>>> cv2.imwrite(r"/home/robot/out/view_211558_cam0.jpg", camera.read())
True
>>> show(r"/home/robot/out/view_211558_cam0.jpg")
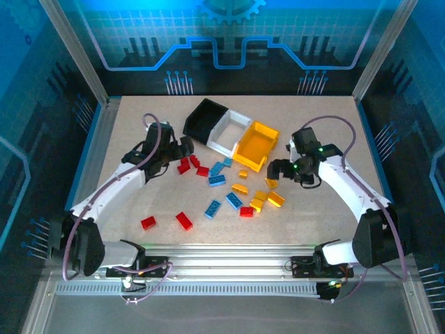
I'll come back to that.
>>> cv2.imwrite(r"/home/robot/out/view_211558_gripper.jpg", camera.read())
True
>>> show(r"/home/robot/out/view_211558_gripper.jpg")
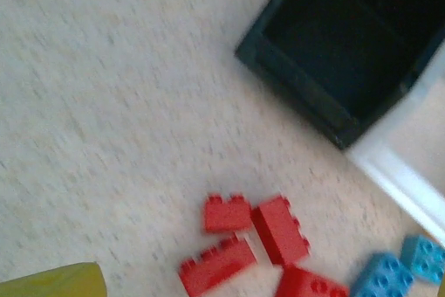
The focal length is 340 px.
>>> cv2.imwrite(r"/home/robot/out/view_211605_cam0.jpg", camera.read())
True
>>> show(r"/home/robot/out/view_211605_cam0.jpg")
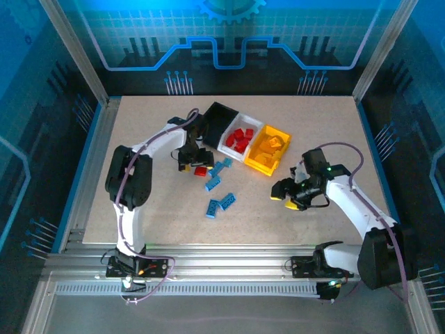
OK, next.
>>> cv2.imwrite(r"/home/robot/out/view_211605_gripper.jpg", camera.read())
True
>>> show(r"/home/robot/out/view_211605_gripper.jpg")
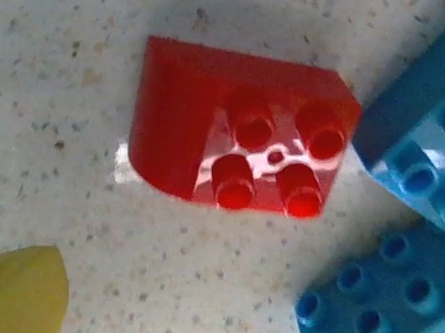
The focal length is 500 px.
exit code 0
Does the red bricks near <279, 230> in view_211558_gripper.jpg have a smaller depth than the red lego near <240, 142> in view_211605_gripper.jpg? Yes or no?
no
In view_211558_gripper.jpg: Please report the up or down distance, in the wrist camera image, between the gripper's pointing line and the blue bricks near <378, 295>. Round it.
down 13 centimeters
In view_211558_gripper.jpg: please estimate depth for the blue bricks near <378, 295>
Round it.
about 25 centimeters
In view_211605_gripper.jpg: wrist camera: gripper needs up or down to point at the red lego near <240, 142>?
up
